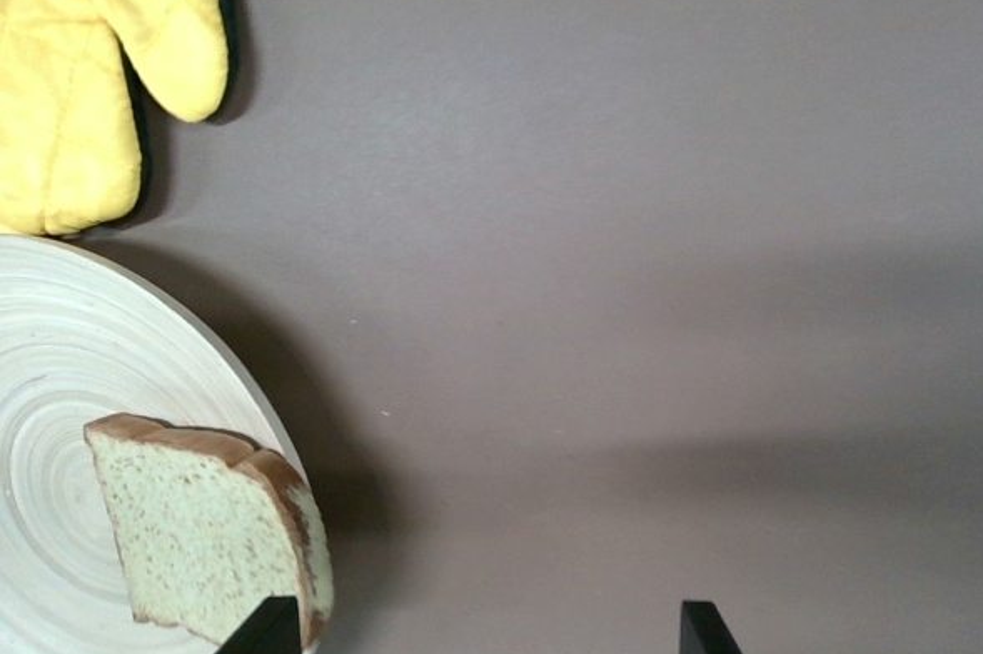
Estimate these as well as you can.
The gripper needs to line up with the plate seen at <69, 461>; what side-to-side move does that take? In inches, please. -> Estimate: 9.8 inches left.
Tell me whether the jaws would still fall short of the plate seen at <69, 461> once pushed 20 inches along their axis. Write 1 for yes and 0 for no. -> 0
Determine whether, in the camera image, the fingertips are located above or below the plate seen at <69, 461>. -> In the camera image, the fingertips are below the plate seen at <69, 461>.
